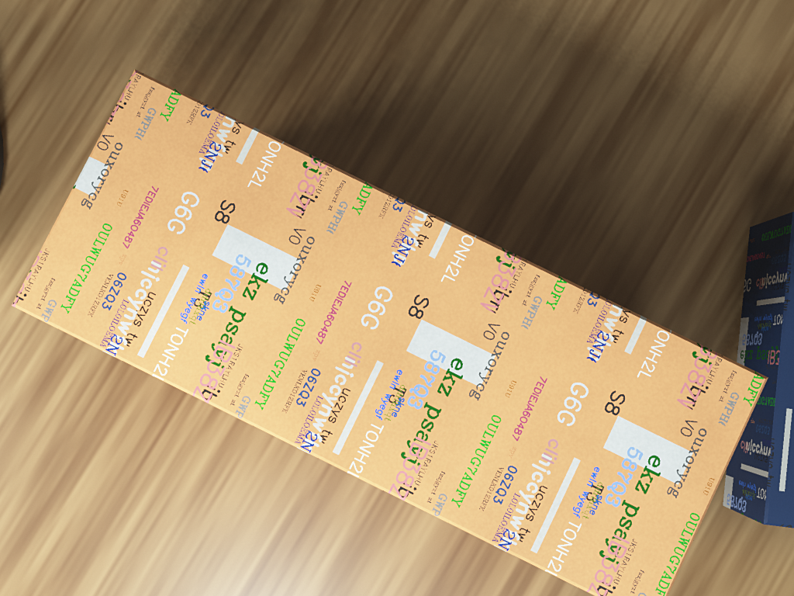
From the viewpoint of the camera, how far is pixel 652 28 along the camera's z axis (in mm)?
313

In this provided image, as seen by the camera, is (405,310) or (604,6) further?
(604,6)

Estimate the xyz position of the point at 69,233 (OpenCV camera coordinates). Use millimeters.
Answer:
(-81, -16, 209)

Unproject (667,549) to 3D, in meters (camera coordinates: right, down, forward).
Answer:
(0.065, 0.061, 0.204)

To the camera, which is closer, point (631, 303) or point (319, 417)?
point (319, 417)

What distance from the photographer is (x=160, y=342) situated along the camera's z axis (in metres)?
0.207

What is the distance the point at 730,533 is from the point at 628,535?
0.118m

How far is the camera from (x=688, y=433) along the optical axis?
0.676 ft

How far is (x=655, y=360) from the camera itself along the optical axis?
0.680ft

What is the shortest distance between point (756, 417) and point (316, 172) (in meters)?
0.173

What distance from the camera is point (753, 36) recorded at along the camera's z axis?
313mm

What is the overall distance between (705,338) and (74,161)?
23.9cm

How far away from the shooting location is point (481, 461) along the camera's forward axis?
0.674 feet

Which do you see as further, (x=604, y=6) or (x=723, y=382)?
(x=604, y=6)

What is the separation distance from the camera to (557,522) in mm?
205

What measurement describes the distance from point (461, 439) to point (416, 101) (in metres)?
0.150

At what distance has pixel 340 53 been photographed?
0.312 meters

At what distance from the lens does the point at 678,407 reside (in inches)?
8.13

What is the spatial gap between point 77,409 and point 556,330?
0.184 m

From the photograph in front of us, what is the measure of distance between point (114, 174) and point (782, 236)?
0.687 feet

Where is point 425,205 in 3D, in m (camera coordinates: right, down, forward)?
(0.010, -0.034, 0.308)
